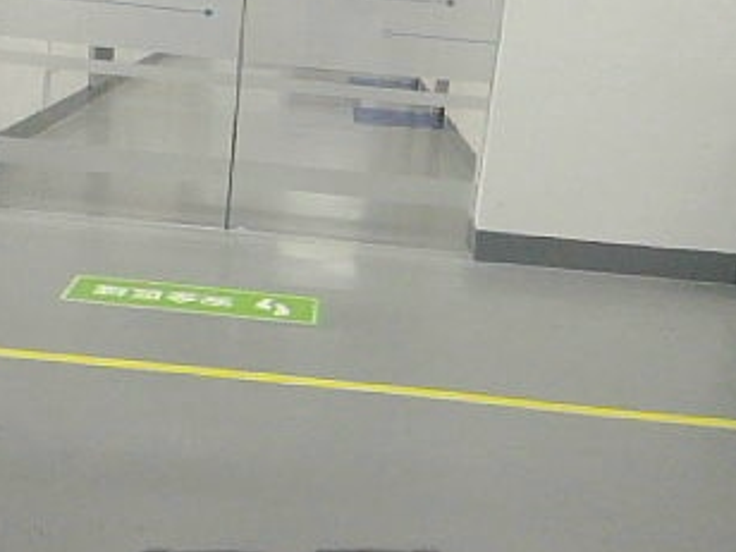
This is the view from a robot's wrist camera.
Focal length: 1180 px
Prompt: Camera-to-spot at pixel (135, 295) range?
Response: 342 centimetres

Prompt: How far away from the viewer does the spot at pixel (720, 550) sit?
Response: 228 centimetres

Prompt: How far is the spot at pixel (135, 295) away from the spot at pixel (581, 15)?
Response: 185 centimetres

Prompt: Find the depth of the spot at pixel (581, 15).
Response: 414 centimetres

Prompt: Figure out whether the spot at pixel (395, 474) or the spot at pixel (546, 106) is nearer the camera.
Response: the spot at pixel (395, 474)

